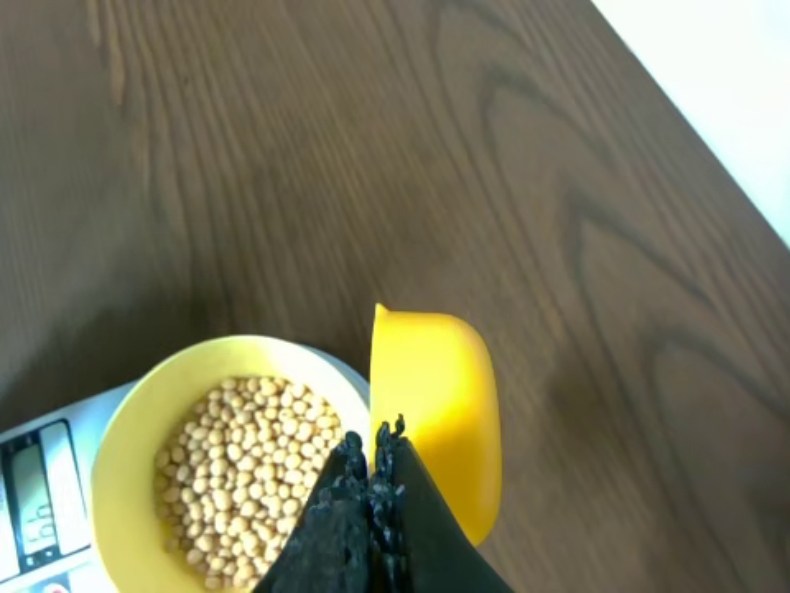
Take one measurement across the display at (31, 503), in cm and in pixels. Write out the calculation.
Physical span ≈ 5.2 cm
Endpoints: (22, 451), (39, 549)
Apparent span = √((39 - 22)² + (549 - 451)²) = 99 px
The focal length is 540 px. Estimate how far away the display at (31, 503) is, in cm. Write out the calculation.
Depth = focal length × physical span / apparent span = 540 × 5.2 / 99 = 28.4 cm
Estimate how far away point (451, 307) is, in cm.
32.6
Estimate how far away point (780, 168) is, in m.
0.317
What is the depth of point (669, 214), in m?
0.343
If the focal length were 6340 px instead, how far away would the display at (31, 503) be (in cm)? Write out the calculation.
Depth = focal length × physical span / apparent span = 6340 × 5.2 / 99 = 333.0 cm
